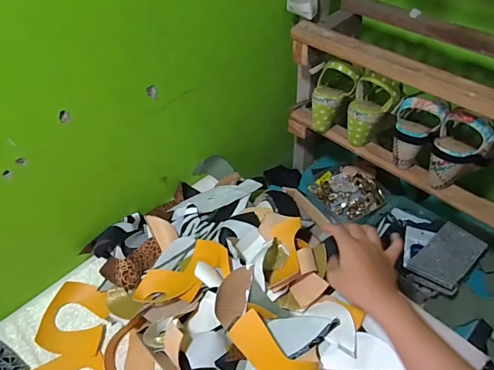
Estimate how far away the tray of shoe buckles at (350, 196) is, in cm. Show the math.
Endpoints: (321, 204), (375, 176)
True span ≈ 14.8 cm
Apparent span = √((375 - 321)² + (204 - 176)²) = 61 px
Focal length ≈ 380 px
Depth = focal length · true span / apparent span = 380 · 14.8 / 61 = 92.2 cm
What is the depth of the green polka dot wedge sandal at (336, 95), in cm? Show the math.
Endpoints: (346, 62), (317, 131)
True span ≈ 15.3 cm
Apparent span = √((346 - 317)² + (131 - 62)²) = 75 px
Depth = focal length · true span / apparent span = 380 · 15.3 / 75 = 77.5 cm
